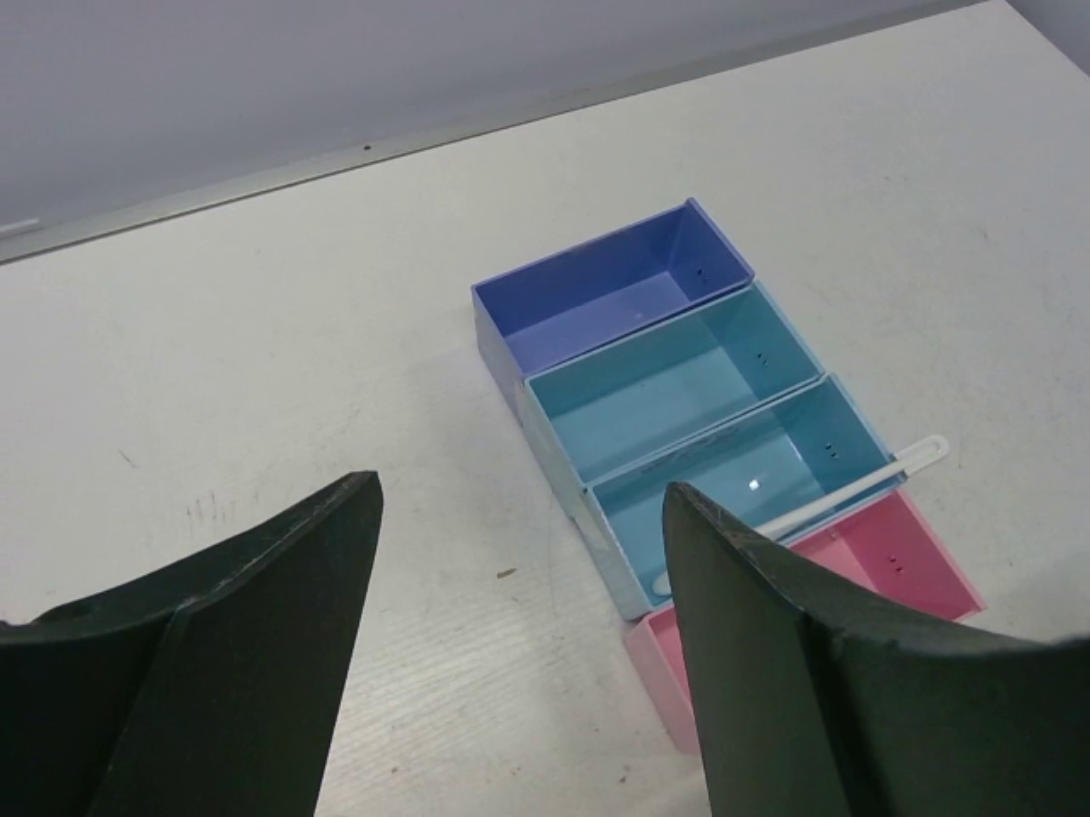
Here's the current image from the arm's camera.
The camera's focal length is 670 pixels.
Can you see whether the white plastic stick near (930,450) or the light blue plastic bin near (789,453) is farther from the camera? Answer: The light blue plastic bin.
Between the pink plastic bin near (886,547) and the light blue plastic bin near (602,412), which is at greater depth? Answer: The light blue plastic bin.
